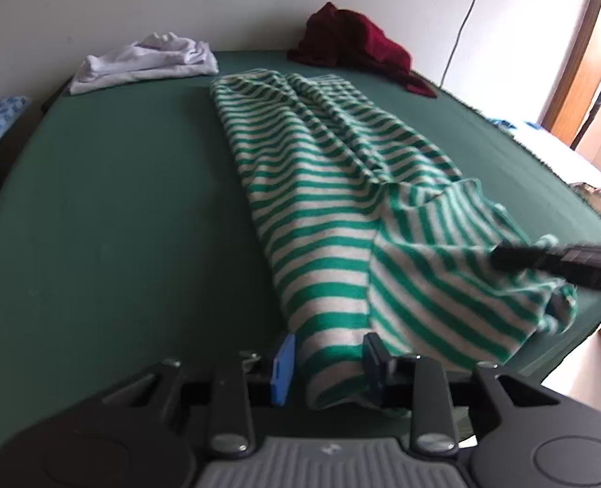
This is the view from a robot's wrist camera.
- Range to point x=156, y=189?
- about 29.4 cm
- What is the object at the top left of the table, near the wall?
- It is a crumpled piece of white or pale grey cloth.
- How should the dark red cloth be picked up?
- Pinch a raised fold of the cloth gently and lift it straight up.
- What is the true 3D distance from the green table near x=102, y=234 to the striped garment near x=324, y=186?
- about 18.1 cm
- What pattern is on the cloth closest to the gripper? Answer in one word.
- Stripes
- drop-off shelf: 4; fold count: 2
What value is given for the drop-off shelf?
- The drop-off shelf value is 4.
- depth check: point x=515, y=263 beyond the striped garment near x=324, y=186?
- no
